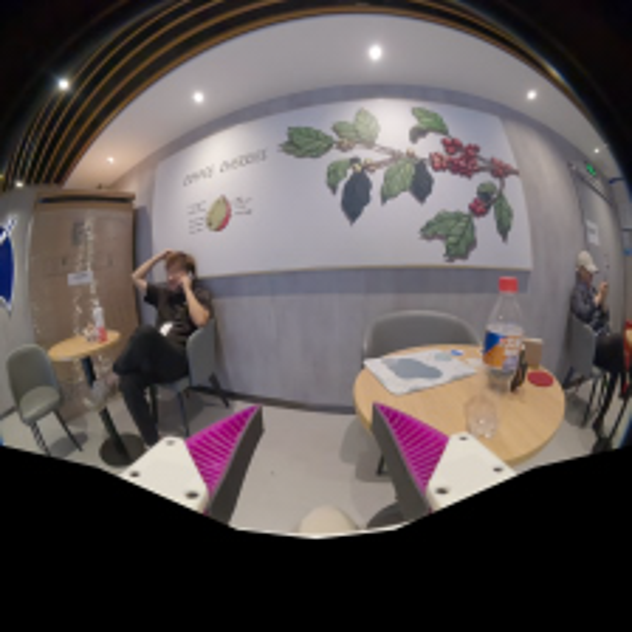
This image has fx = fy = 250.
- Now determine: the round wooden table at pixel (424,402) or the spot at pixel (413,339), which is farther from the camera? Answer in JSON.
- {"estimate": "spot at pixel (413,339)"}
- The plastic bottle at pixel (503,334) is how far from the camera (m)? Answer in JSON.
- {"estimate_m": 0.26}
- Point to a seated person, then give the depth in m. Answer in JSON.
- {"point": [165, 325], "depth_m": 1.39}
